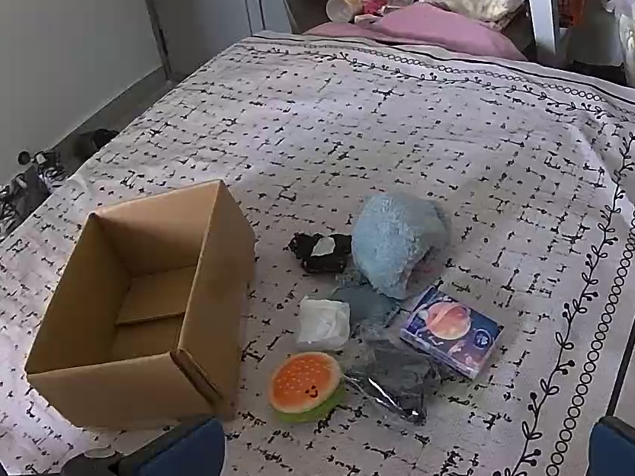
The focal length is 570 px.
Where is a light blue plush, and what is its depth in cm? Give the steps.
Position in the image: (398, 228)
Opposite edges: (366, 276), (423, 199)
Size in pixels = √((423 − 366)² + (276 − 199)²) = 96 px
Real size ≈ 8.2 cm
Depth = focal length × real size / size in pixels = 570 × 8.2 / 96 = 48.7 cm
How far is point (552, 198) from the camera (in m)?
0.58
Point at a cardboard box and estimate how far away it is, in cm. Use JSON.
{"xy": [136, 342], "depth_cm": 49.0}
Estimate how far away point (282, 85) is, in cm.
78.7
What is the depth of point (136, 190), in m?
0.66
